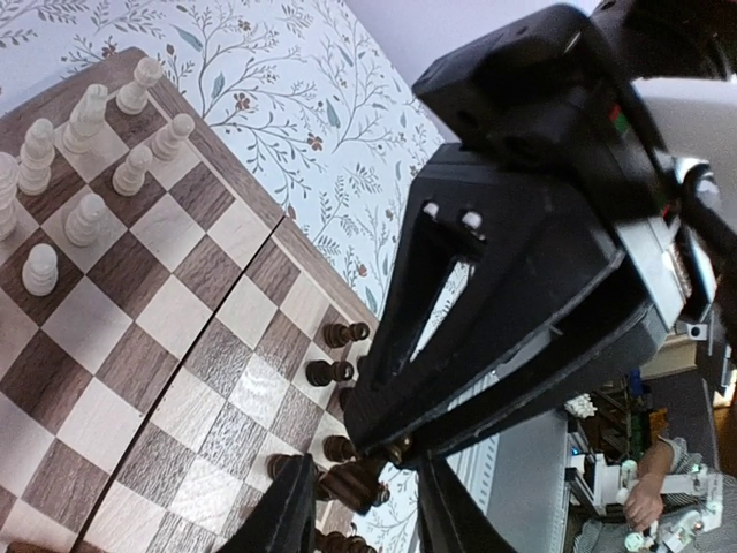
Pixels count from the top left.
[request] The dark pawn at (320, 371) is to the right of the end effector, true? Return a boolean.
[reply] False
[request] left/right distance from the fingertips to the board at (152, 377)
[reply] 9.3 cm to the left.
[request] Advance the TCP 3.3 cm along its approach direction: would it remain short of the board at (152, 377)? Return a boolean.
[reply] True
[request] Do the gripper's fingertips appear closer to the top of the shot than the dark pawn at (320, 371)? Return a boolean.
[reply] False.
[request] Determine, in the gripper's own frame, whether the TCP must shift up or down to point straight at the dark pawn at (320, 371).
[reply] Move down.
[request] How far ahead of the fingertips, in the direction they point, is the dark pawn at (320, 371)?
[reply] 10.8 cm from the fingertips.
